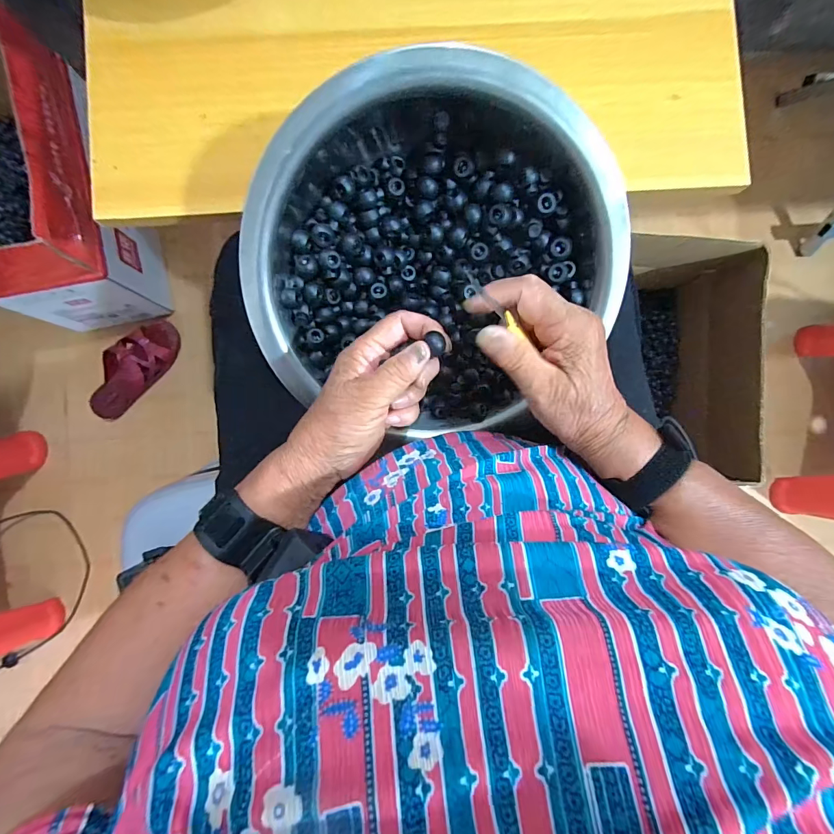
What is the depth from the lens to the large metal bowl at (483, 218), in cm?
35.9
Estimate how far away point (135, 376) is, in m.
0.794
